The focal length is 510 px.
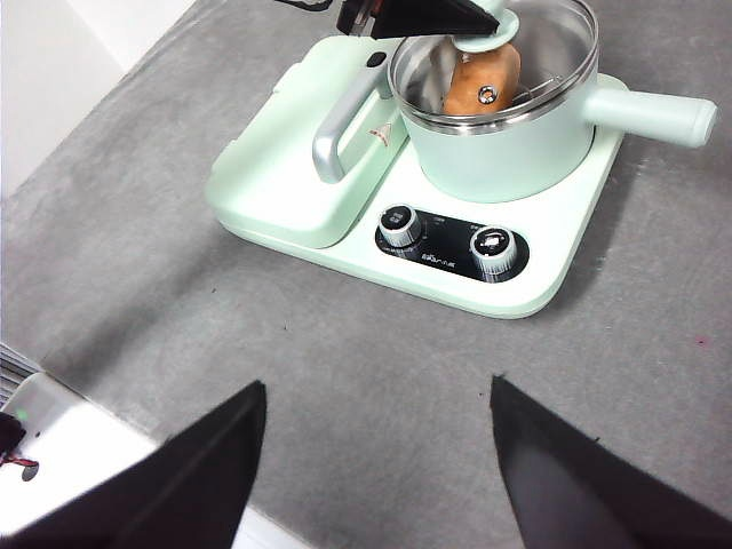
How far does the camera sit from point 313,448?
42.3 cm

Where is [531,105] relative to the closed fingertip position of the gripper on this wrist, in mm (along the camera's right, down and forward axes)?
(105, -144, 229)

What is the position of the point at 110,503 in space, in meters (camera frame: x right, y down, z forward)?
(-0.038, 0.033, 0.074)

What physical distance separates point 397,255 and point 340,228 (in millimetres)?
59

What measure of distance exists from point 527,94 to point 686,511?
41.1 cm

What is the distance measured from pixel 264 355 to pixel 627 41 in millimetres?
503

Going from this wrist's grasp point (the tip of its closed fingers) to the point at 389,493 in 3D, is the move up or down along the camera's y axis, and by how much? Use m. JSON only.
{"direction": "down", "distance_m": 0.135}

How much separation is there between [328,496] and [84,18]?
143.0 centimetres

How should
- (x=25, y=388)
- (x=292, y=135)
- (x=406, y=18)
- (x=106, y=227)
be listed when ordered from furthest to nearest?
(x=106, y=227)
(x=25, y=388)
(x=292, y=135)
(x=406, y=18)

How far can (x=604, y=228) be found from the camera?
1.467 feet

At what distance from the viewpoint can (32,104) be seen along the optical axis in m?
1.265

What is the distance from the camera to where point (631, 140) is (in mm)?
488

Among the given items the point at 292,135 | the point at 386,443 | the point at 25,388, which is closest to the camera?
the point at 386,443

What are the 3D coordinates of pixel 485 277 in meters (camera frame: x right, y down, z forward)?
(0.084, 0.003, 0.394)

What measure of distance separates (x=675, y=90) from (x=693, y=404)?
31.5cm

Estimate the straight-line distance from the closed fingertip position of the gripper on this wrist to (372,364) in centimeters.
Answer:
32.8

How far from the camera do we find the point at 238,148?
529 millimetres

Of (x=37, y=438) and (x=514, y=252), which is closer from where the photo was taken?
(x=514, y=252)

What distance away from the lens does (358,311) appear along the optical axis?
1.576 feet

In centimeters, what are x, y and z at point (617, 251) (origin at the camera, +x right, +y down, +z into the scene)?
(20.2, -1.8, 43.2)

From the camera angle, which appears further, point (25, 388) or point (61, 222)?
point (61, 222)

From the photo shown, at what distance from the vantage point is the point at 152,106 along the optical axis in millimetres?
802

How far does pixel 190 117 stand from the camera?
753 millimetres

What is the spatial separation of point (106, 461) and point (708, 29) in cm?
73.3

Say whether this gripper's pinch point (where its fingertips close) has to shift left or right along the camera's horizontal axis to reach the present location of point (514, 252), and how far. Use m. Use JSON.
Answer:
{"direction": "right", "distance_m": 0.104}

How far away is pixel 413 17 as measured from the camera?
0.371 meters

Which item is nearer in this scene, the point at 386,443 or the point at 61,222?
the point at 386,443
